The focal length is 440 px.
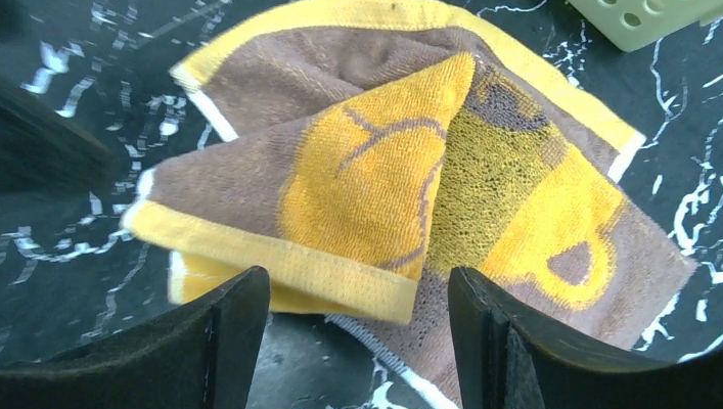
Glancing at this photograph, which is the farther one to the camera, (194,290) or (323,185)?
(194,290)

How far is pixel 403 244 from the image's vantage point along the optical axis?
0.506ft

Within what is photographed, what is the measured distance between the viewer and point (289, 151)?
17.8 cm

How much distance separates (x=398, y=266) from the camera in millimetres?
153

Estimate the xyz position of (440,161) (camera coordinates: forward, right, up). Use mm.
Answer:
(164, 29, 16)

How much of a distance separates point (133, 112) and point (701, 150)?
0.276m

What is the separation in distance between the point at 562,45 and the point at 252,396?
22.5cm

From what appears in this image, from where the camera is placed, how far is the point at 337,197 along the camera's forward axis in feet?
0.545

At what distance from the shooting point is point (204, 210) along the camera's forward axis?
0.596 ft

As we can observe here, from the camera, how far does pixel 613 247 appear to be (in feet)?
0.617

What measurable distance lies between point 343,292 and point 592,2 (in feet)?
0.573

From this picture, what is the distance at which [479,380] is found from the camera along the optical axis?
0.328ft

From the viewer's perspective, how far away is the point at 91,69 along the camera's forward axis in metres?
0.205

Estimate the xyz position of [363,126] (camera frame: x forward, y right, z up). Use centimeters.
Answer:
(16.9, 0.1, 2.9)

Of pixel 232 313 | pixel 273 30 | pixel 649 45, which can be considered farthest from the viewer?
pixel 649 45

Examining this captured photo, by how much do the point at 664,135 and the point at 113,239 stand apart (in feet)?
0.886

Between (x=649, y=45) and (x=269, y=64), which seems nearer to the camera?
(x=269, y=64)

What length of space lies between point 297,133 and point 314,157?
1.4cm

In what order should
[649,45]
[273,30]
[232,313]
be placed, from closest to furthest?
[232,313] < [273,30] < [649,45]

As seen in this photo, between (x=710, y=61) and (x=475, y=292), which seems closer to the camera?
(x=475, y=292)

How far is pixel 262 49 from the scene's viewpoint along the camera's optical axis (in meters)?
0.189

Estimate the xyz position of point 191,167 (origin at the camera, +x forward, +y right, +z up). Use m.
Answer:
(0.188, -0.070, 0.015)

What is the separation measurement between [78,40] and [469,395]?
0.218 m
